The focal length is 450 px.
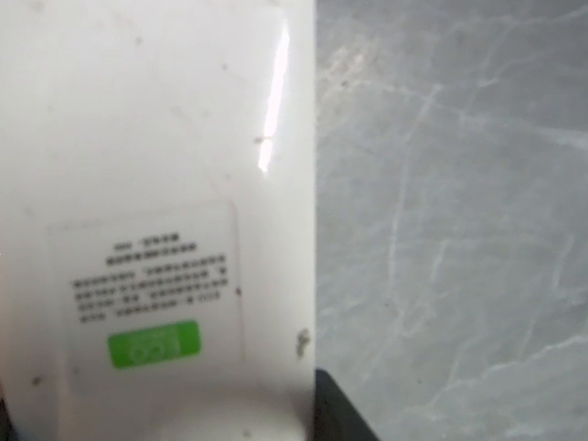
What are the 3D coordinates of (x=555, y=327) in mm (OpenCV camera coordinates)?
(62, 23, 140)

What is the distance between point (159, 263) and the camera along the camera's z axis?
6.8cm

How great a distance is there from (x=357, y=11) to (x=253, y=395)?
6.6 centimetres

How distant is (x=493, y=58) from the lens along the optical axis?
0.316ft

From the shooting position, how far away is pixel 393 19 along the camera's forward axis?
8.4cm

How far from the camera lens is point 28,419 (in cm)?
7.2

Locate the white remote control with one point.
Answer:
(114, 138)

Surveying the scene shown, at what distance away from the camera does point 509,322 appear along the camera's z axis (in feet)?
0.44

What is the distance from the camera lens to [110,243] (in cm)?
6.4

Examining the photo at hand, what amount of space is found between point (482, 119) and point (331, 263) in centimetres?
4.1

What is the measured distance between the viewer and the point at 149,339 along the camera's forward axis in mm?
73

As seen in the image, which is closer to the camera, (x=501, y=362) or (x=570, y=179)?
(x=570, y=179)

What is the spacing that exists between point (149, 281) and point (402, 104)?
2.28 inches

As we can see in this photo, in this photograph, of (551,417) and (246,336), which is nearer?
(246,336)

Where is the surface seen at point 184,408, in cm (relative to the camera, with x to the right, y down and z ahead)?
(-2.0, 3.0, 8.1)

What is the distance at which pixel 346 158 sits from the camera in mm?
95

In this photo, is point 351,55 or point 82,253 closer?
point 82,253

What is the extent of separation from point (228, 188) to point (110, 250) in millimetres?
20
